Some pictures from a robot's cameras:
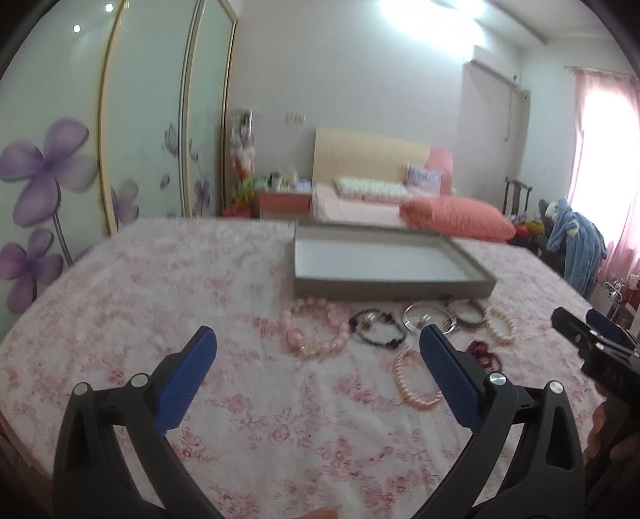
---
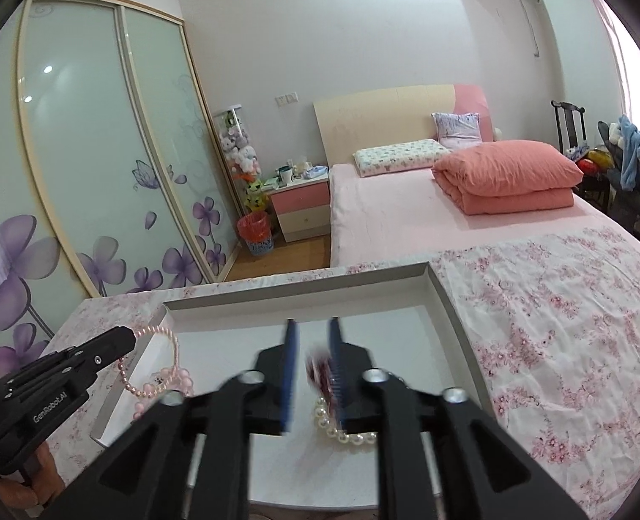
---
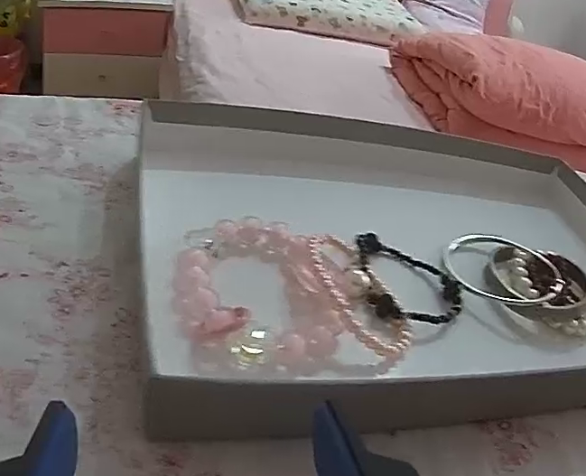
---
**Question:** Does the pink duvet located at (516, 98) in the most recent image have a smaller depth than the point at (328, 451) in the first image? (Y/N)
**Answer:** N

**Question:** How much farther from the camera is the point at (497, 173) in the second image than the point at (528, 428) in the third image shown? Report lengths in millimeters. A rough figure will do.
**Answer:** 606 mm

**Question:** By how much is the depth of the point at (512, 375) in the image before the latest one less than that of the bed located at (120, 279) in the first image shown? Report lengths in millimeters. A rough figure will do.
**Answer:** 122 mm

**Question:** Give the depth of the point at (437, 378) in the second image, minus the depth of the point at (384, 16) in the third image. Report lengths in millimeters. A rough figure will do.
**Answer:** -1654 mm

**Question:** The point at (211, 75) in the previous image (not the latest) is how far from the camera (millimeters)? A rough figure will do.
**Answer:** 1675 mm

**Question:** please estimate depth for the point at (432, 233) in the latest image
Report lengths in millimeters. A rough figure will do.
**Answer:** 327 mm

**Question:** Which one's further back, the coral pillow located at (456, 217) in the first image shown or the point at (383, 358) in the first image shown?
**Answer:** The coral pillow located at (456, 217) in the first image shown

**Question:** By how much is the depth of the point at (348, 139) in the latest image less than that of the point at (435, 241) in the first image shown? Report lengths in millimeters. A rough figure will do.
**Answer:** 140 mm

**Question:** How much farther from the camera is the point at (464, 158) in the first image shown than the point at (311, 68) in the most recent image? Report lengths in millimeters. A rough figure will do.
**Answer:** 792 mm

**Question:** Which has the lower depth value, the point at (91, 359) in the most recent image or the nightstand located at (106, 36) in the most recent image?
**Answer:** The point at (91, 359) in the most recent image

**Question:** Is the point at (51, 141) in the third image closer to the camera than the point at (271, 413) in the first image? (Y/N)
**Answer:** N

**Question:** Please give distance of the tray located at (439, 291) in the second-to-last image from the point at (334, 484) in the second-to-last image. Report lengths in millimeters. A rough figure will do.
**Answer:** 182 mm

